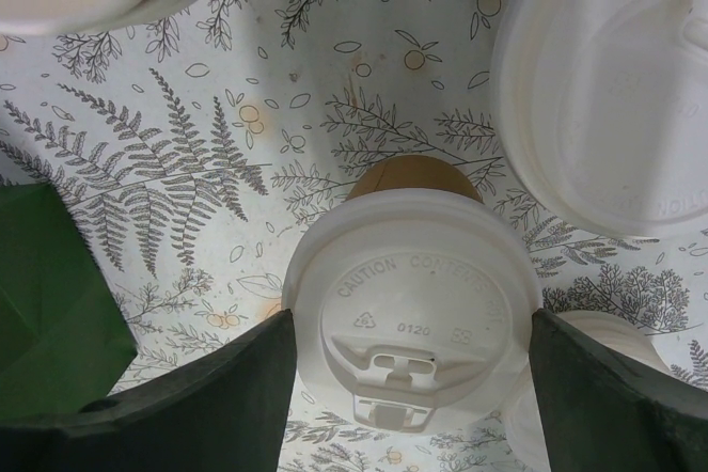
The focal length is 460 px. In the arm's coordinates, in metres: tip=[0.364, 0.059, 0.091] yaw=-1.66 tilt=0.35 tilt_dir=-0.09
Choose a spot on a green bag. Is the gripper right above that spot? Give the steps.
Green bag: pixel (47, 347)
Spot straight below the gripper: (413, 318)
Offset right in the image ≈ -0.170 m
Offset up in the image ≈ -0.047 m
Image right, in the arm's axes = (cos(yaw), sin(yaw)) = (cos(-1.66), sin(-1.66)) = (-0.089, -0.996)
Image up, in the arm's axes = (-sin(yaw), cos(yaw)) = (0.996, -0.089)
Move = offset right × image right + offset up × image up = -0.170 × (-0.089, -0.996) + (-0.047) × (0.996, -0.089) = (-0.032, 0.174) m
Target = tip + move = (0.364, 0.059) + (-0.032, 0.174) = (0.332, 0.233) m
Distance to move = √((-0.032)² + 0.174²) = 0.177 m
Lined up (within 0.02 m)? 0.177 ≥ 0.02, so no
